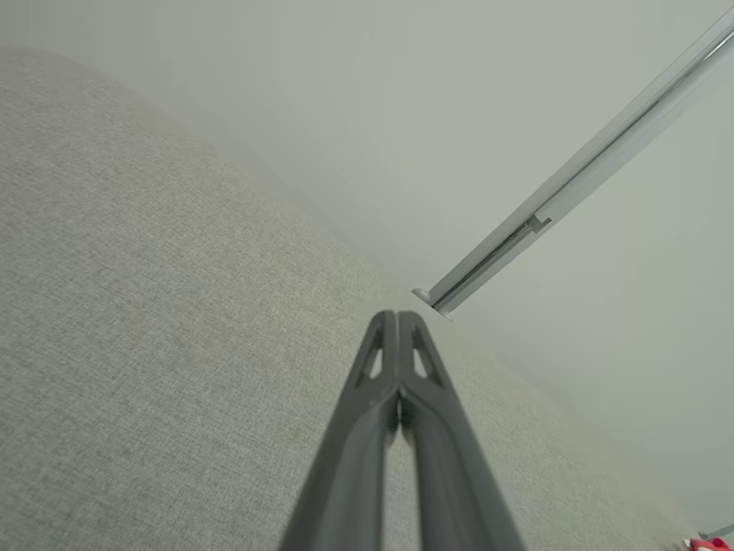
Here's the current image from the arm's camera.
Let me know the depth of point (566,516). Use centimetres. 34 centimetres from the camera.
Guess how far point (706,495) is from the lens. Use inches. Close to 36 inches.
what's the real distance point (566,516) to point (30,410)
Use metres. Around 0.38 metres, point to point.
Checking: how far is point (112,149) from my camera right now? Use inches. It's 13 inches away.
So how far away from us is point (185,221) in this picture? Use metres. Its depth is about 0.31 metres.
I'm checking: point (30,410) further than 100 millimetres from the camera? Yes
